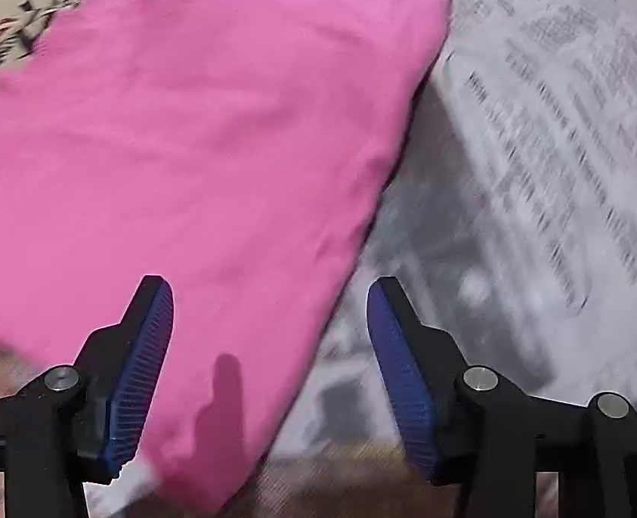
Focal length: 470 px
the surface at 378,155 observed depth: 8 inches
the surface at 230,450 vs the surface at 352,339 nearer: the surface at 230,450
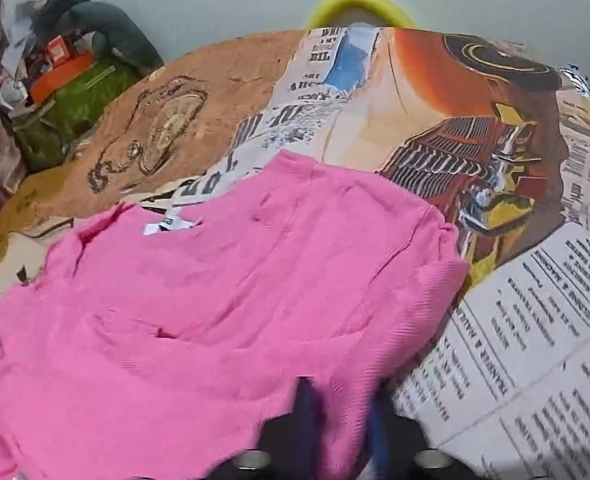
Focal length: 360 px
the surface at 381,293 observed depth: 5 inches
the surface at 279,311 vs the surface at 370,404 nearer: the surface at 370,404
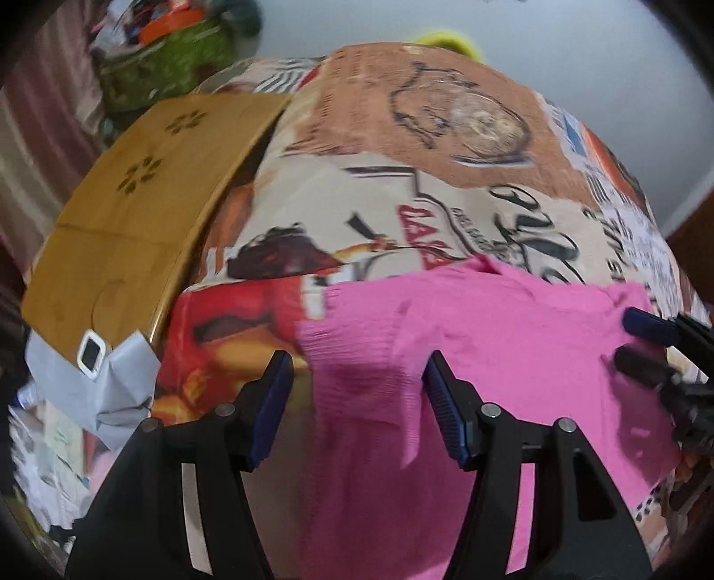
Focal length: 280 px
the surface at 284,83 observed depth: 18 inches
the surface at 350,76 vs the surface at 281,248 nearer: the surface at 281,248
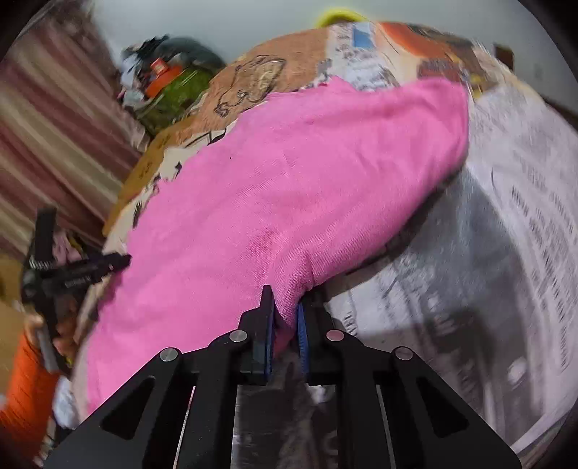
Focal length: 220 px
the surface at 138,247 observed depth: 9 inches
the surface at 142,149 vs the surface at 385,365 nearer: the surface at 385,365
